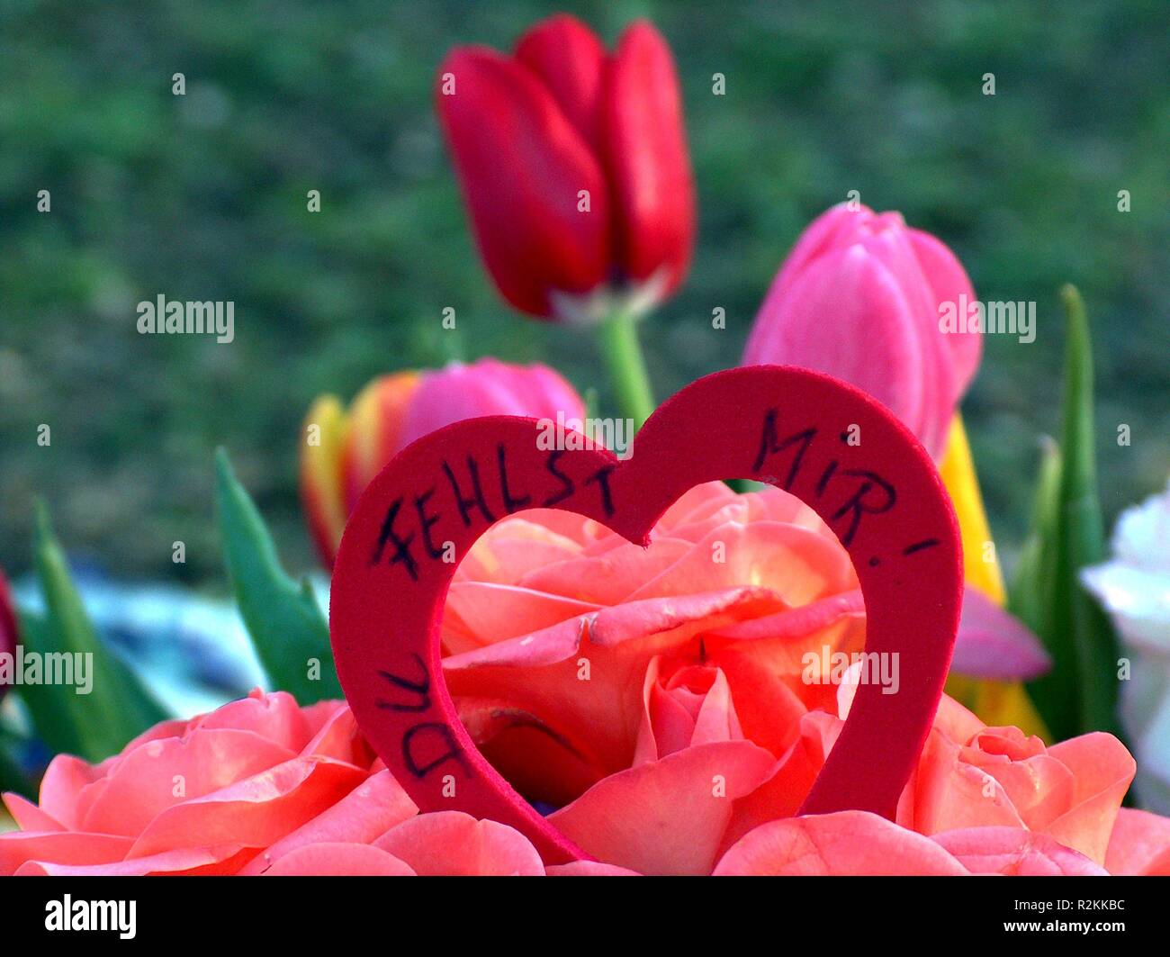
please estimate depth for the red tulip at [572, 164]
No need to be exact. 18 in
please estimate depth for pixel [493, 465]
No need to be exact. 12 in
please estimate depth for the green leaf at [1072, 553]
No need to be exact. 16 in
please estimate depth for the red foam heart
No need to be exact. 12 in
please estimate depth for pixel [421, 665]
No need to be exact. 12 in
